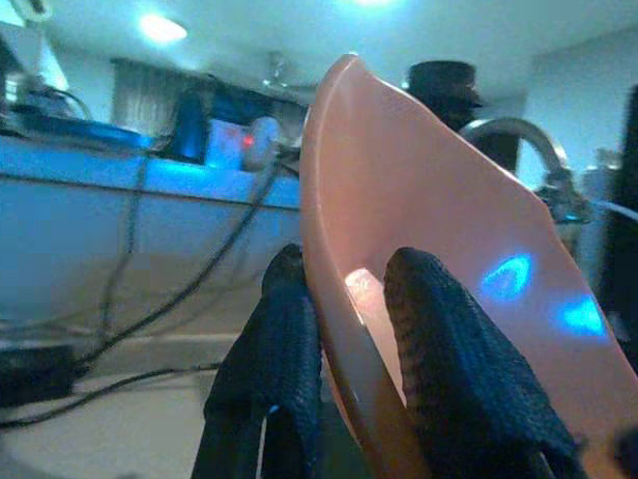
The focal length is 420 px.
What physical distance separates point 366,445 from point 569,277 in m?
0.18

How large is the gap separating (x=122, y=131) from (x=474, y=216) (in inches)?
13.02

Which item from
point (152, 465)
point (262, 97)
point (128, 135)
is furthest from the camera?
point (262, 97)

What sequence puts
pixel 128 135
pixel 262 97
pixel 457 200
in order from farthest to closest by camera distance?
pixel 262 97 → pixel 128 135 → pixel 457 200

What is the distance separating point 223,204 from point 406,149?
12.88 inches

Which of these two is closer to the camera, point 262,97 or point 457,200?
point 457,200

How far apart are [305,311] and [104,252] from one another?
41.3 cm

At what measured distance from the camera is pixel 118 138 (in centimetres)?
38.8

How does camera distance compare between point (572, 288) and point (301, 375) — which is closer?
point (301, 375)

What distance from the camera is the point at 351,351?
0.240 ft

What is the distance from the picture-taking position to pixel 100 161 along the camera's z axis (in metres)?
0.41

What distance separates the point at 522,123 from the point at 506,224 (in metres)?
0.28

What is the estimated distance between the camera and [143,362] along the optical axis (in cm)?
45.6

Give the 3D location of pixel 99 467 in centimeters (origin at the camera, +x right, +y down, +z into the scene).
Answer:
(-16.4, 17.0, 31.3)

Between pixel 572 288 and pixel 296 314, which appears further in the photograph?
pixel 572 288

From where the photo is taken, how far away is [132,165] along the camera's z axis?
0.42 metres

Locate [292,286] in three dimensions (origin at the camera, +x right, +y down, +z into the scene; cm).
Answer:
(-0.5, 0.9, 7.8)

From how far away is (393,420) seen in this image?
6.8 cm

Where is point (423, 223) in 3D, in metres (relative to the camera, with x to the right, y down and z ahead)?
(0.046, -0.007, 0.186)

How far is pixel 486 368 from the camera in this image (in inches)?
2.39

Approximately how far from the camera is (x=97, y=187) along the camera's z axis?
416 mm

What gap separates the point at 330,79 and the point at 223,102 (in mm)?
443

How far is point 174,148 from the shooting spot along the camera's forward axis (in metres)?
0.51
